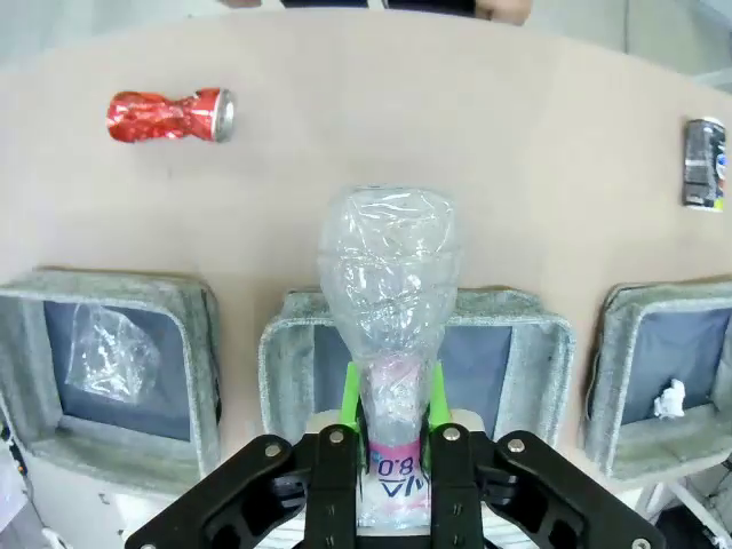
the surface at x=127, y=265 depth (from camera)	40.1 cm
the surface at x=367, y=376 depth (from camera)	12.4 cm
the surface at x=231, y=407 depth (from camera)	43.7 cm
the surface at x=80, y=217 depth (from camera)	38.6 cm
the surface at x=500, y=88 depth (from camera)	37.4 cm
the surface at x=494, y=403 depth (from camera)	43.6 cm
